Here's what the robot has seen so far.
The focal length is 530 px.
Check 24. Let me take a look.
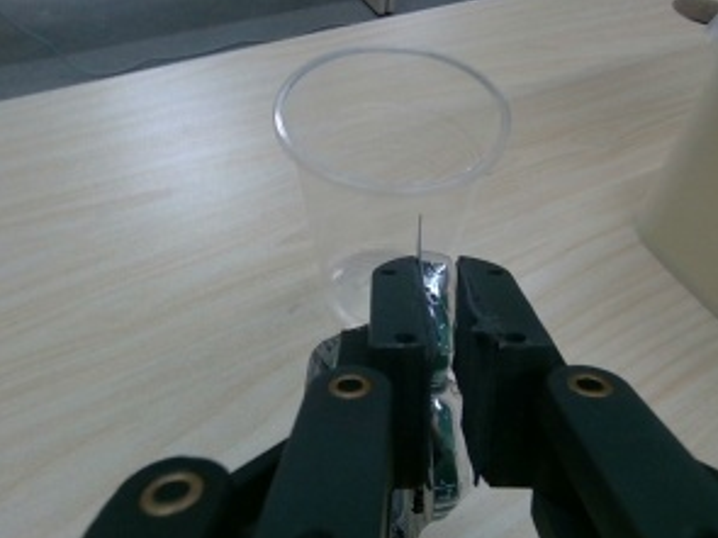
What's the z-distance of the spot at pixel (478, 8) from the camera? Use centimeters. 39.0 cm
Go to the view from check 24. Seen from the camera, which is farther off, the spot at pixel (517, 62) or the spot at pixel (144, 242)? the spot at pixel (517, 62)
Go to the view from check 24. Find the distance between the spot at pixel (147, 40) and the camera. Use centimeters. 158.6 cm
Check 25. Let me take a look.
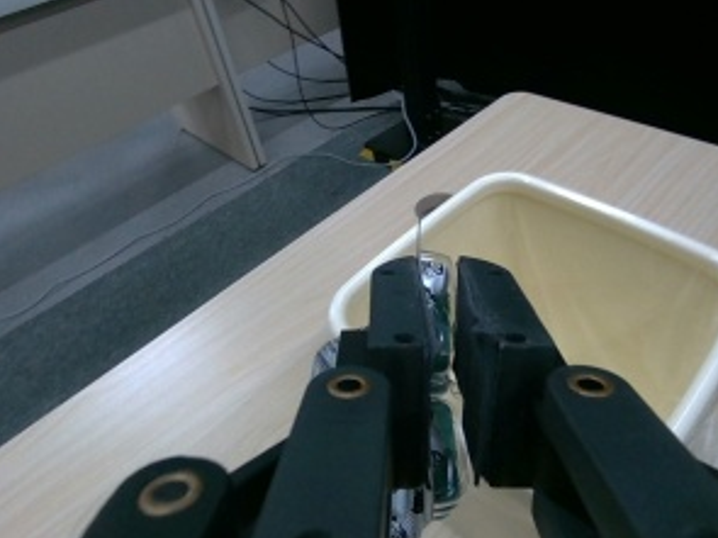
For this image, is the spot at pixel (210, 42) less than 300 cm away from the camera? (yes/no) yes
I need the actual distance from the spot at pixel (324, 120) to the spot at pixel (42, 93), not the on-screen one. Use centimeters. 93.5 cm
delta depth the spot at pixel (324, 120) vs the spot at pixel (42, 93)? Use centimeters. 63.9 cm
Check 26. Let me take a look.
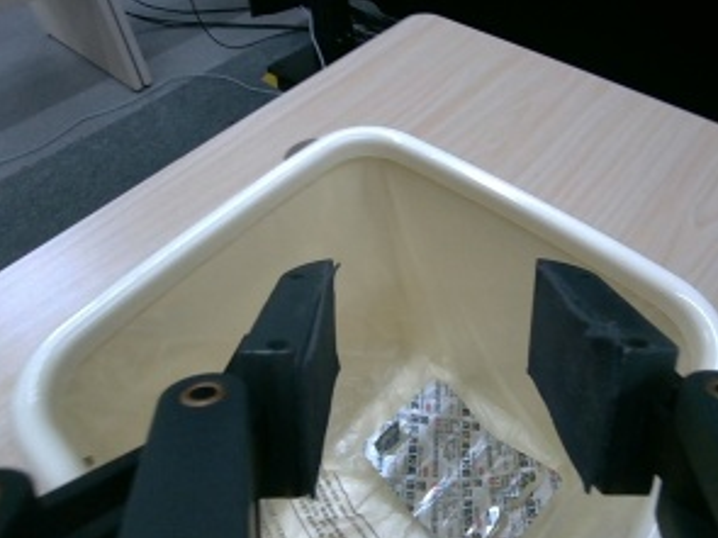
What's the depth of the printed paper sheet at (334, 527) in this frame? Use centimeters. 24.7 cm
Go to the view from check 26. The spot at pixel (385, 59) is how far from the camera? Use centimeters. 50.4 cm
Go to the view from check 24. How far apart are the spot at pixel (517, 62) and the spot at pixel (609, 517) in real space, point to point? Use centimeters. 34.6 cm
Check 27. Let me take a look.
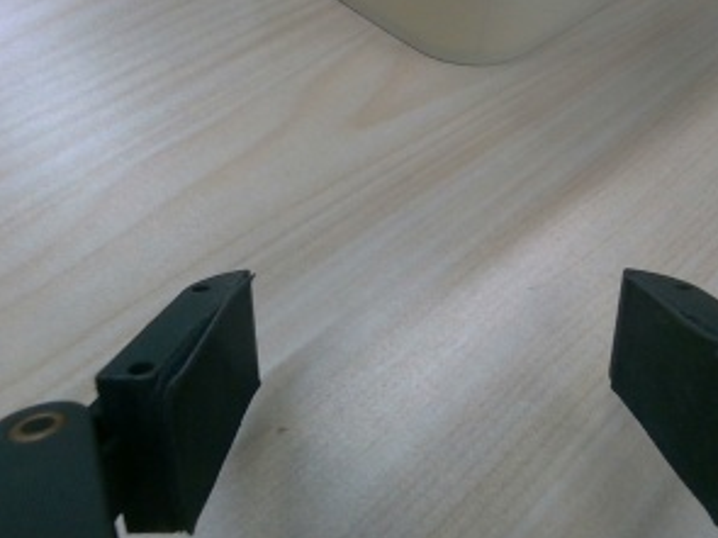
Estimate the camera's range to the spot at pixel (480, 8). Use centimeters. 15.4 cm
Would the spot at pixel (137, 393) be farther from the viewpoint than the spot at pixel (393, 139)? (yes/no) no
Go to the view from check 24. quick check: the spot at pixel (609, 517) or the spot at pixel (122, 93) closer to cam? the spot at pixel (609, 517)
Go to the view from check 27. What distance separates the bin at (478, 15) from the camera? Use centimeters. 15.6 cm
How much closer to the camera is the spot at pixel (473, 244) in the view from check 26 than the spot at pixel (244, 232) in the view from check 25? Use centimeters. 143.1 cm
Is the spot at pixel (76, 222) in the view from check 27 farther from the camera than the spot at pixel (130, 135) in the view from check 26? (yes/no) no
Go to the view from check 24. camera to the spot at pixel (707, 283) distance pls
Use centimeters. 22.0 cm
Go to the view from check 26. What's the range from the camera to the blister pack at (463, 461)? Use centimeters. 25.2 cm
